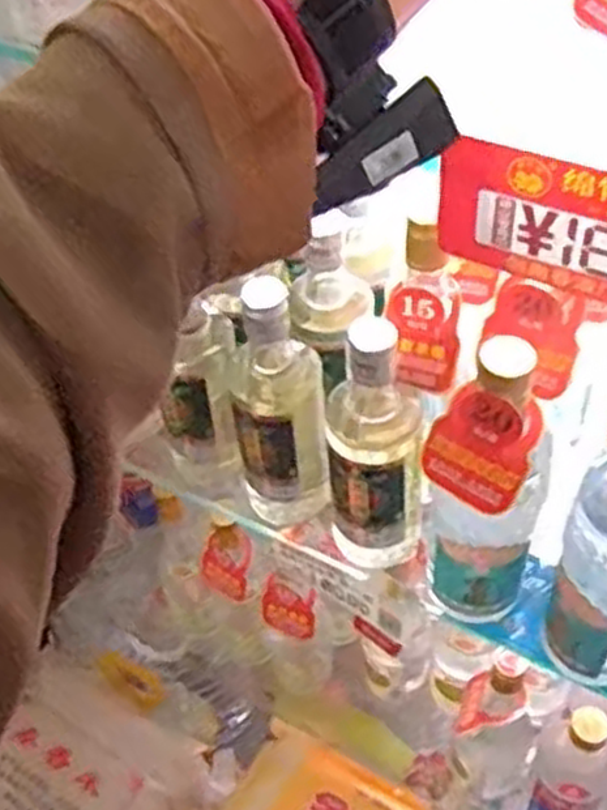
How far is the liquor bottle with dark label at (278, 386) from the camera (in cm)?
67.4
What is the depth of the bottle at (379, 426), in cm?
64.9
